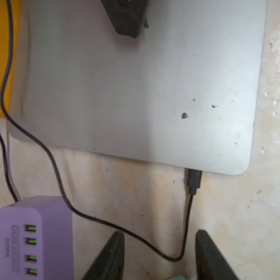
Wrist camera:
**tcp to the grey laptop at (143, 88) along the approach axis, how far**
0.075 metres

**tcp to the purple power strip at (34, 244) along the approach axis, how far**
0.030 metres

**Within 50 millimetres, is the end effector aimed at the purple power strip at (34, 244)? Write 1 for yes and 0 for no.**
0

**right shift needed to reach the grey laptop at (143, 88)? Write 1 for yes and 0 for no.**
0

